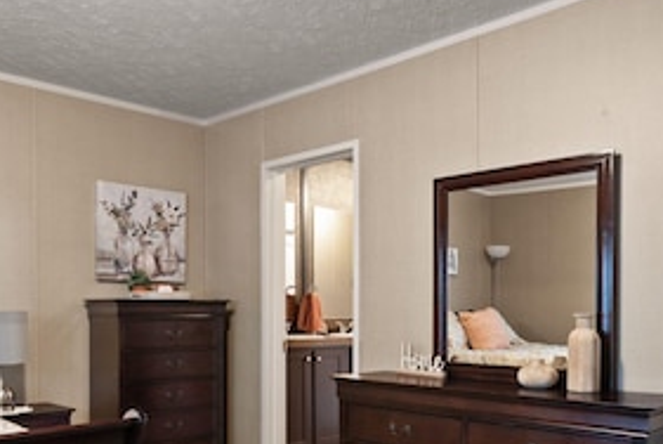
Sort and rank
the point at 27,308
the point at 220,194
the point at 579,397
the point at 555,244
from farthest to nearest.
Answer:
the point at 220,194 → the point at 27,308 → the point at 555,244 → the point at 579,397

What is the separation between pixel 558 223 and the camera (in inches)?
126

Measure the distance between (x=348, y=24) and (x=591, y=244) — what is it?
1.56 metres

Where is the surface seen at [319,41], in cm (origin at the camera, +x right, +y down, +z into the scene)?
(-5, -90, 379)

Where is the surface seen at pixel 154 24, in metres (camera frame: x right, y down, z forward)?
(-0.83, -0.91, 3.58)

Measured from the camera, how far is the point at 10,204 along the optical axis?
4300mm

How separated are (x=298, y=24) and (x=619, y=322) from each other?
203 cm

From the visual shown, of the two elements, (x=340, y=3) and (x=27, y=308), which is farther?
(x=27, y=308)

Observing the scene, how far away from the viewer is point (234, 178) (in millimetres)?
4996

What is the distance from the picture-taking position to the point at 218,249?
5067mm

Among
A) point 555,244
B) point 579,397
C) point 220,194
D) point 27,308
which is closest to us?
point 579,397

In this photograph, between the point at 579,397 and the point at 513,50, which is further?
the point at 513,50

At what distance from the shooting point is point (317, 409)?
5127 mm

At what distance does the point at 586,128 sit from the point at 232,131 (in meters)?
2.64

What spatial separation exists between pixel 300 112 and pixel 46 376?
225 cm

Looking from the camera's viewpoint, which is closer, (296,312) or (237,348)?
(237,348)

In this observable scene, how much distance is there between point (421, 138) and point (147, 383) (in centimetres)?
221

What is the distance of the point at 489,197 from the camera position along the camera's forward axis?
3.48 metres

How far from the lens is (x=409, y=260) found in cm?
382

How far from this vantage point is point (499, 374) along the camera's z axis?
3.20 m

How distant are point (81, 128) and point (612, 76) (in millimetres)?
3179

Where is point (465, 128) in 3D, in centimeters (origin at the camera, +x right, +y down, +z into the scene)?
(67, -45, 360)

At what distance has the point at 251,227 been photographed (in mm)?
4810
